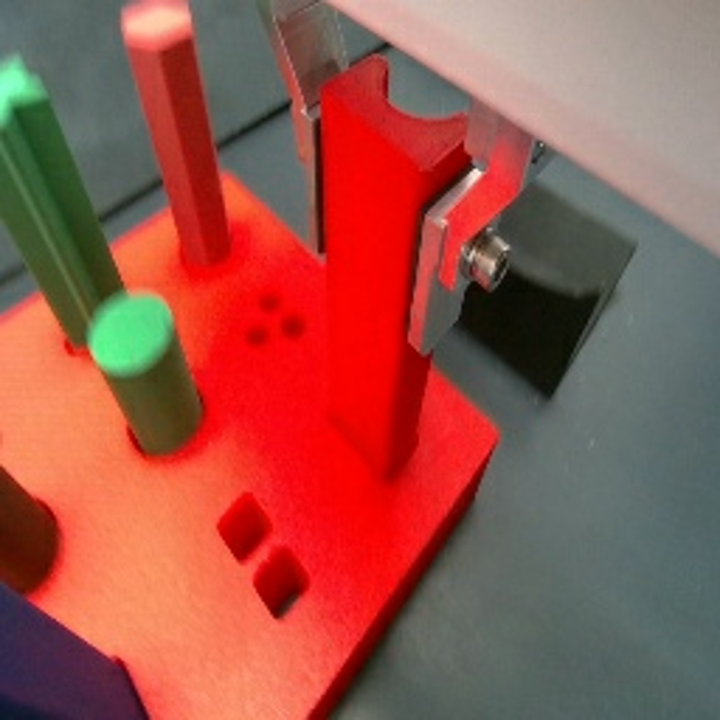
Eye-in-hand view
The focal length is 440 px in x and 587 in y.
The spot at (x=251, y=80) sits 42.5 cm from the camera.
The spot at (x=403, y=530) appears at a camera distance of 19.3 cm.
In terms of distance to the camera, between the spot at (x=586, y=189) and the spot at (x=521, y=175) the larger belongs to the spot at (x=586, y=189).
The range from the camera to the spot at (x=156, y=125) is 21.3 cm.
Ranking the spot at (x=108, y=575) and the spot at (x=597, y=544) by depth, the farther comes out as the spot at (x=597, y=544).
